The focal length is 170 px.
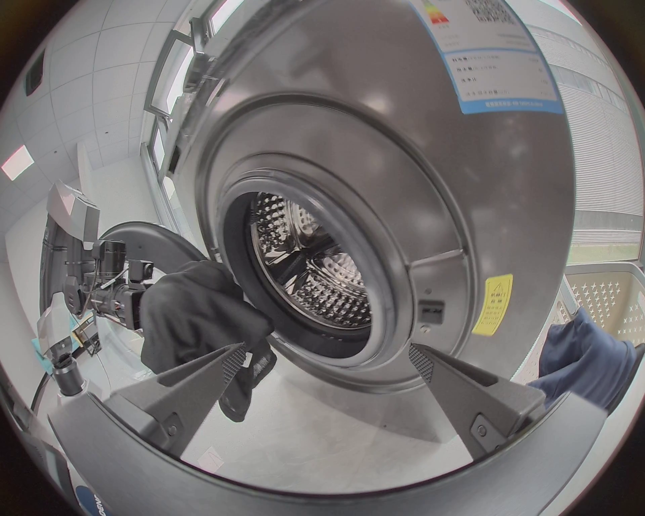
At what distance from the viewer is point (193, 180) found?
24.4 cm

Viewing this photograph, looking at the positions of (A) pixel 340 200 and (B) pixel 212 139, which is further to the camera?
(B) pixel 212 139

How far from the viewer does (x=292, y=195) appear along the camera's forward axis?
0.148 m

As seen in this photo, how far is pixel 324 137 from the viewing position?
4.35 inches

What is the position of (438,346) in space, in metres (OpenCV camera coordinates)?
(0.108, 0.083, 0.134)

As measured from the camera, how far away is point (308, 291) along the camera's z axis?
0.570m

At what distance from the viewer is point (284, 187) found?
5.84 inches

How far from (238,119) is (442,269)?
22.8cm

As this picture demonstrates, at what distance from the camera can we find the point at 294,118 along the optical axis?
11.2 centimetres

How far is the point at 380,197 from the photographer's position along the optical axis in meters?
0.113

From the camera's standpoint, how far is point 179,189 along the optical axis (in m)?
0.305

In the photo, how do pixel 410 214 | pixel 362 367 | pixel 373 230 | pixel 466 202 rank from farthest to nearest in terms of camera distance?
pixel 362 367 → pixel 373 230 → pixel 410 214 → pixel 466 202

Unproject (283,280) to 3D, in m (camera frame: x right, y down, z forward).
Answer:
(-0.112, 0.064, 0.493)

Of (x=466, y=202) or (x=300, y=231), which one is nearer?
(x=466, y=202)

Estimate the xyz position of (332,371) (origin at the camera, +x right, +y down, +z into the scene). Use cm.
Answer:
(1.8, 21.4, 29.2)

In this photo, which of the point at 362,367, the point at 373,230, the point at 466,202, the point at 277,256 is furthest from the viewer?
the point at 277,256

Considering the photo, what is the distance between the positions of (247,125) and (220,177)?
0.318 ft

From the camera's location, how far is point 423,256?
0.371 ft

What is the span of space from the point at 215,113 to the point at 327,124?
0.151 meters

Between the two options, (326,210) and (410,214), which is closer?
(410,214)

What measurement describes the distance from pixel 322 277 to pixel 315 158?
49.4 centimetres

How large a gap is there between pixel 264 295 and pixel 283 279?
0.384 feet

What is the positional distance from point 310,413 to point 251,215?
1.925ft
